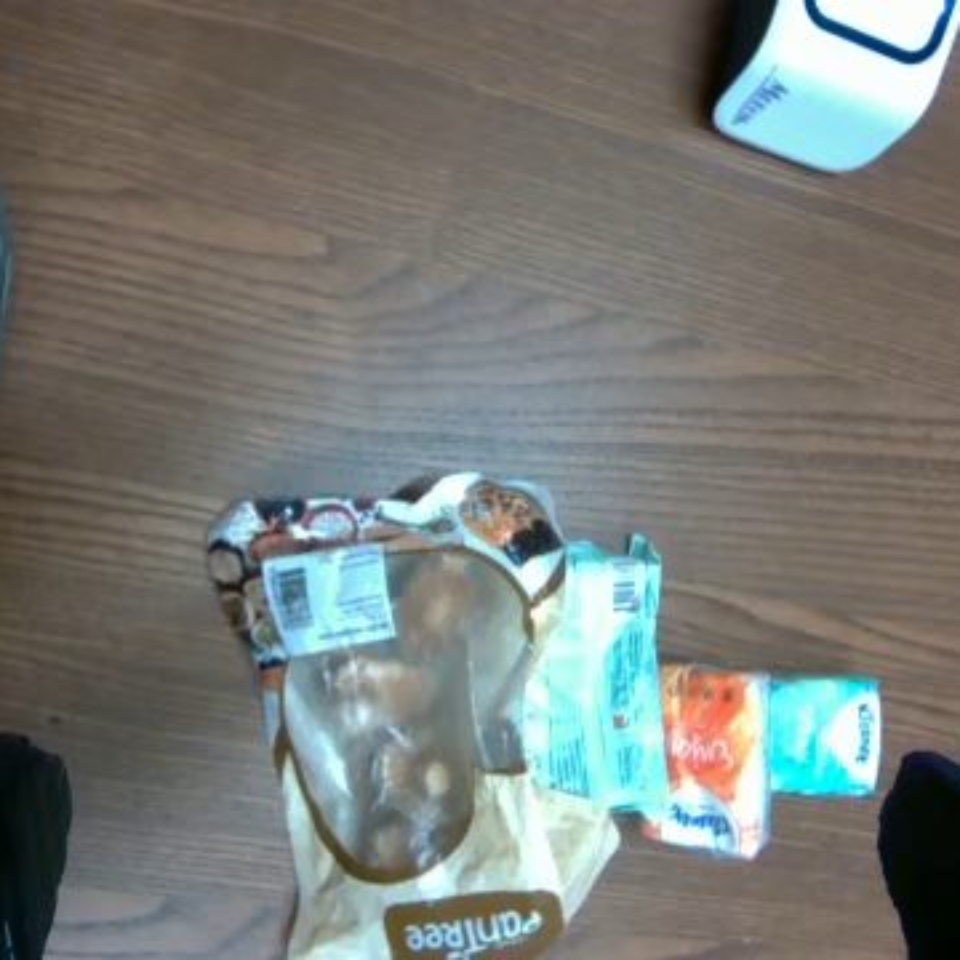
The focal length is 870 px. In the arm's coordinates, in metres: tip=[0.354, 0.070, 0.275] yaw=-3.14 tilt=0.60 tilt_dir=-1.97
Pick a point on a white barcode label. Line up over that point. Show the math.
White barcode label: at (324, 588)
Where the gripper would land: (294, 625)
Gap right in the picture: about 0.010 m
Gap up in the picture: about 0.015 m
Picture right, in the arm's axes = (cos(yaw), sin(yaw)) = (cos(-3.14), sin(-3.14)) = (-1.000, -0.002)
Picture up, in the arm's axes = (-sin(yaw), cos(yaw)) = (0.002, -1.000)
Move = gap right * picture right + gap up * picture up = 0.010 * (-1.000, -0.002) + 0.015 * (0.002, -1.000) = (-0.010, -0.015) m
New position = tip + move = (0.354, 0.070) + (-0.010, -0.015) = (0.344, 0.055) m
Distance to move = sqrt((-0.010)^2 + (-0.015)^2) = 0.018 m
Already lined up (within 0.02 m)? 0.018 < 0.02, so yes
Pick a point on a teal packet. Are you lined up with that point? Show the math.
Teal packet: at (822, 724)
Where the gripper would land: (294, 625)
Gap right in the picture: about 0.242 m
Gap up in the picture: about -0.047 m
Picture right, in the arm's axes = (cos(yaw), sin(yaw)) = (cos(-3.14), sin(-3.14)) = (-1.000, -0.002)
Picture up, in the arm's axes = (-sin(yaw), cos(yaw)) = (0.002, -1.000)
Move = gap right * picture right + gap up * picture up = 0.242 * (-1.000, -0.002) + (-0.047) * (0.002, -1.000) = (-0.242, 0.047) m
New position = tip + move = (0.354, 0.070) + (-0.242, 0.047) = (0.112, 0.117) m
Distance to move = sqrt((-0.242)^2 + 0.047^2) = 0.247 m
Lined up (within 0.02 m)? 0.247 >= 0.02, so no
